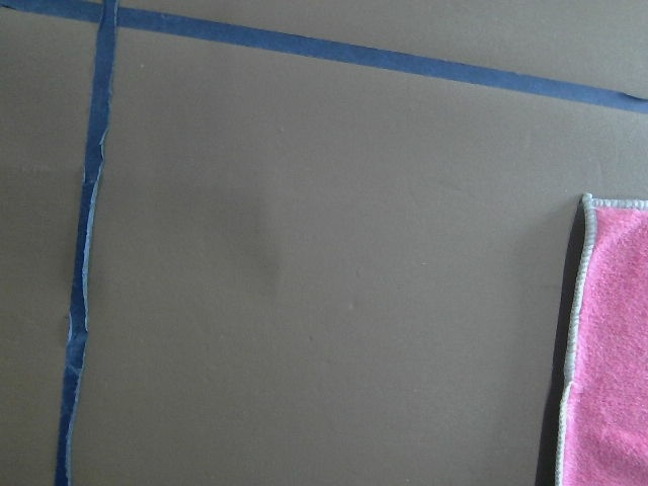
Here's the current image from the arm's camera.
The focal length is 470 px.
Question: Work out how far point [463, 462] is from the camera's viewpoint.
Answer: 27.6 centimetres

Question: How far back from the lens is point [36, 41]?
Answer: 23.2 centimetres

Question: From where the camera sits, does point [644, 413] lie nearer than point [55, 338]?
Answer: Nope

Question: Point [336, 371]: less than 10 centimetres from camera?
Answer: Nope

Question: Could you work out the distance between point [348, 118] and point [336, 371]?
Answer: 13.9 centimetres

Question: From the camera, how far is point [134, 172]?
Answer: 24.2 centimetres

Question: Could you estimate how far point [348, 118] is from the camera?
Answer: 25.7 centimetres

